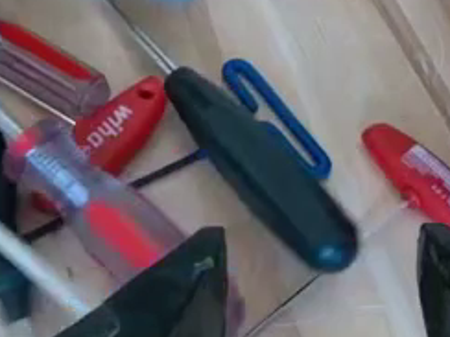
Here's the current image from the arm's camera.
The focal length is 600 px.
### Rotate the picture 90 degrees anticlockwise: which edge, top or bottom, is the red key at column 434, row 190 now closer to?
Top.

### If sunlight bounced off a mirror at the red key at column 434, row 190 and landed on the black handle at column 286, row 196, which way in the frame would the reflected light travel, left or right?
Left.

